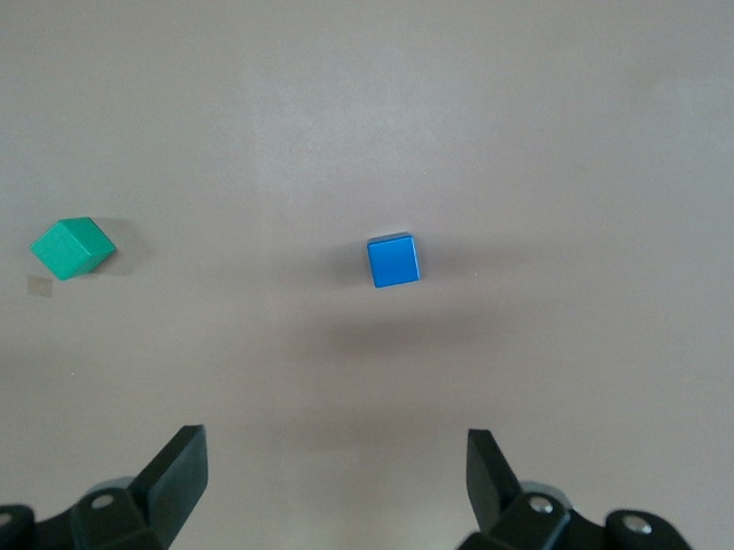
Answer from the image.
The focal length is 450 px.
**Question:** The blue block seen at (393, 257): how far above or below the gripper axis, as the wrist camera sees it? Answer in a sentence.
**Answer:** For the arm to point straight at the blue block seen at (393, 257), its up/down shift in the gripper's own frame is 0.044 m up.

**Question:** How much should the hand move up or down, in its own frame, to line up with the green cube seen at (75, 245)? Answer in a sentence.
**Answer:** In the gripper's frame, the green cube seen at (75, 245) sits relative to its pointing line, up or down, at 0.057 m up.

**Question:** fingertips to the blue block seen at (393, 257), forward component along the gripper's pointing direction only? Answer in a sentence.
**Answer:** The remaining forward travel before the fingers are even with the blue block seen at (393, 257) is 0.318 m.

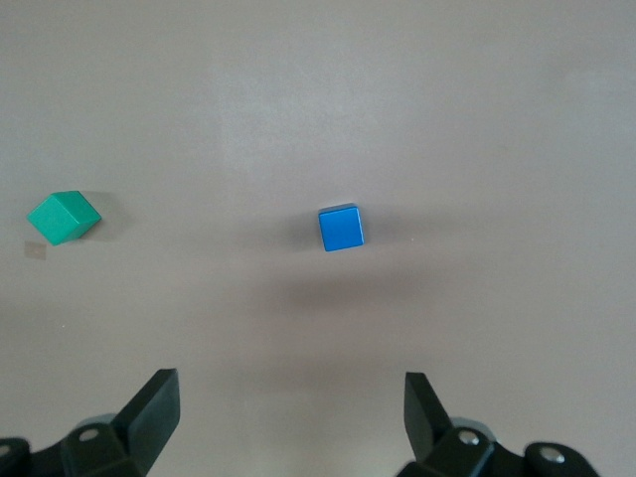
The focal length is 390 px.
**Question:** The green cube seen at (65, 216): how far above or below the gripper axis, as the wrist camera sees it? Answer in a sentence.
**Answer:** For the arm to point straight at the green cube seen at (65, 216), its up/down shift in the gripper's own frame is 0.053 m up.

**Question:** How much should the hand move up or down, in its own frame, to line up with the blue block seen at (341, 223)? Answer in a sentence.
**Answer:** In the gripper's frame, the blue block seen at (341, 223) sits relative to its pointing line, up or down, at 0.044 m up.

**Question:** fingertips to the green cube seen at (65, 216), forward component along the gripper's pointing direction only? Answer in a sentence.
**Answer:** The remaining forward travel before the fingers are even with the green cube seen at (65, 216) is 0.322 m.

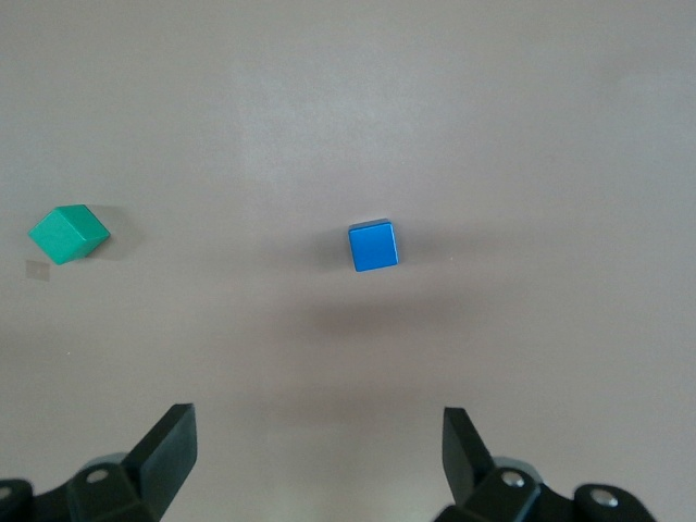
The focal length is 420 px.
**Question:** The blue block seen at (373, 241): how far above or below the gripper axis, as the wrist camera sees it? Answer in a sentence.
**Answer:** For the arm to point straight at the blue block seen at (373, 241), its up/down shift in the gripper's own frame is 0.047 m up.

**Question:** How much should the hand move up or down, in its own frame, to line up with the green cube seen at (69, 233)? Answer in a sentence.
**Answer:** In the gripper's frame, the green cube seen at (69, 233) sits relative to its pointing line, up or down, at 0.057 m up.

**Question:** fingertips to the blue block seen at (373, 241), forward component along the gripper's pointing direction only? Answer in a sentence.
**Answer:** The remaining forward travel before the fingers are even with the blue block seen at (373, 241) is 0.317 m.

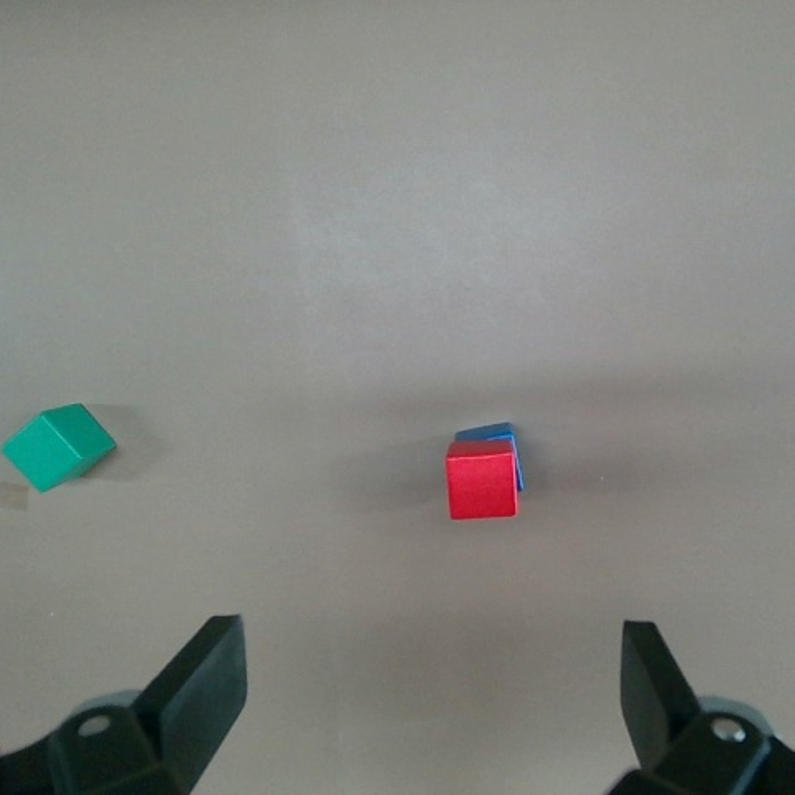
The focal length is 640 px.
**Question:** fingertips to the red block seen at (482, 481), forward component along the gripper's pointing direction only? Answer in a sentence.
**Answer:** The remaining forward travel before the fingers are even with the red block seen at (482, 481) is 0.297 m.

